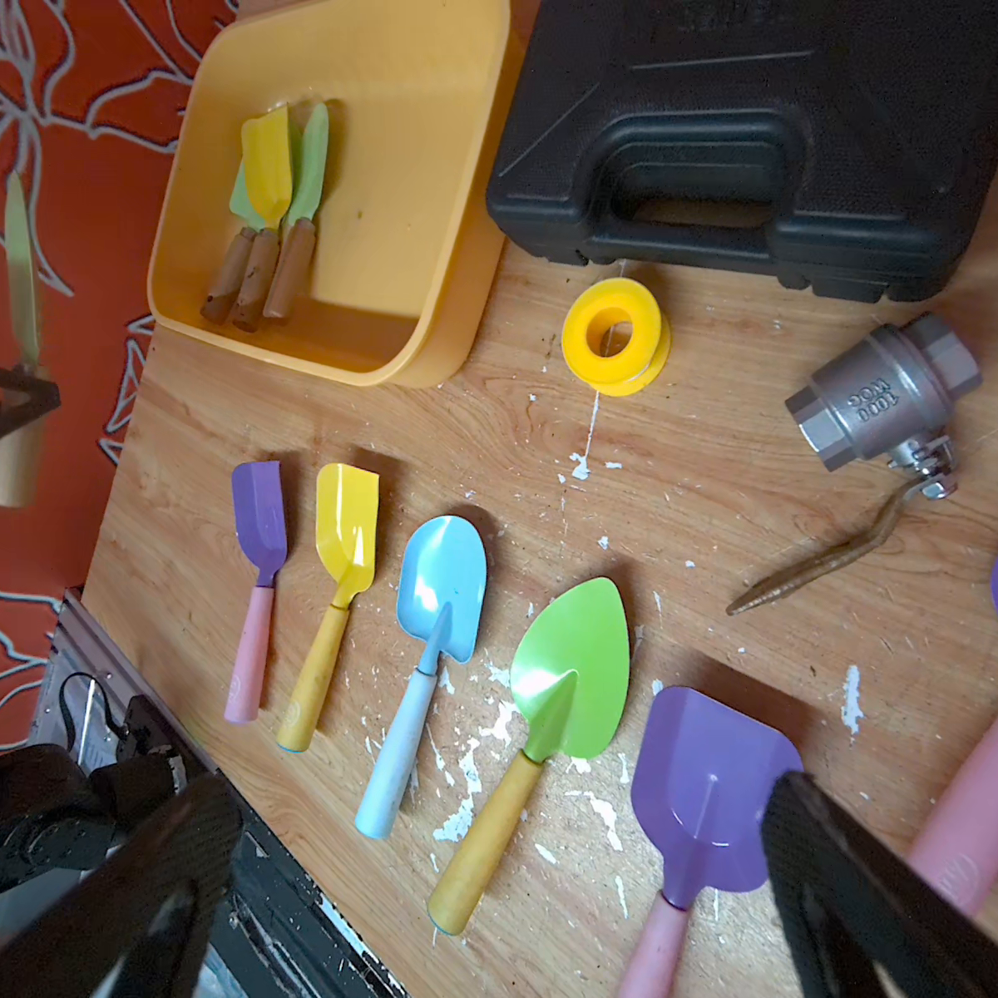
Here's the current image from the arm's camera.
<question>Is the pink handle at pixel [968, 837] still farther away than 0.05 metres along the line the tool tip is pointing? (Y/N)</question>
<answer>Y</answer>
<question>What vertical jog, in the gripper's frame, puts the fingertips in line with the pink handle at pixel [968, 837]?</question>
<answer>down 0.118 metres</answer>
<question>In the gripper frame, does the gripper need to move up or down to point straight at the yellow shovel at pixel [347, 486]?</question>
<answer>down</answer>
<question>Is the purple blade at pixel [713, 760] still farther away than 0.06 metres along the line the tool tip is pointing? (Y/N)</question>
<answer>Y</answer>
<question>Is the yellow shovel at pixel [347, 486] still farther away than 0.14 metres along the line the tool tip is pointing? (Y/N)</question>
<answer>Y</answer>
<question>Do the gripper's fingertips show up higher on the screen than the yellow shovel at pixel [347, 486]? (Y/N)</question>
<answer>N</answer>
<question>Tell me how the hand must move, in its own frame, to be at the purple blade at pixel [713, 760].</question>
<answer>right 0.105 metres; down 0.151 metres; forward 0.132 metres</answer>
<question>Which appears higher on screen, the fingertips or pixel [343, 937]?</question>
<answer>the fingertips</answer>
